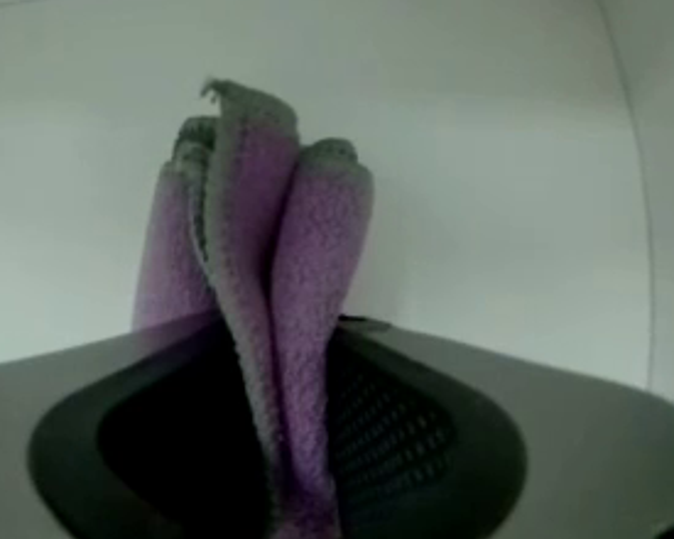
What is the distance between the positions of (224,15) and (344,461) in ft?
0.54

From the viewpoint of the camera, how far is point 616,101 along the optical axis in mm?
122

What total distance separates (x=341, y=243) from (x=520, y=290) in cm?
6.7

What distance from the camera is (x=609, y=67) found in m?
0.12

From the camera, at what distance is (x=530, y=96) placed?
123 millimetres

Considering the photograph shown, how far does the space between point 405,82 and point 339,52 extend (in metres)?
0.03

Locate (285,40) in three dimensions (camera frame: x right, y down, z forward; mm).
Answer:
(-18, -87, 121)

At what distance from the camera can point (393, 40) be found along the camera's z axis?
121 millimetres

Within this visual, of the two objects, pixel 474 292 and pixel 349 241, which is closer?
pixel 349 241

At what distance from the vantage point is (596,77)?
0.12 metres

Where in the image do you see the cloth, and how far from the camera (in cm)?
(275, 273), 10.0 cm

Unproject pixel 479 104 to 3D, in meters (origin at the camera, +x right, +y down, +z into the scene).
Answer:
(0.054, -0.057, 0.123)

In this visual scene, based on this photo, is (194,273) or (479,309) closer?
(194,273)

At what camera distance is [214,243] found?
9.1 cm

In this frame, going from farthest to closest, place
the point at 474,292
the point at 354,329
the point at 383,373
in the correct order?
the point at 474,292 > the point at 354,329 > the point at 383,373

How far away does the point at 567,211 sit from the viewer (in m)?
0.13

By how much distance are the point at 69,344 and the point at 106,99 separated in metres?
0.10

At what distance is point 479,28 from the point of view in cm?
12.1
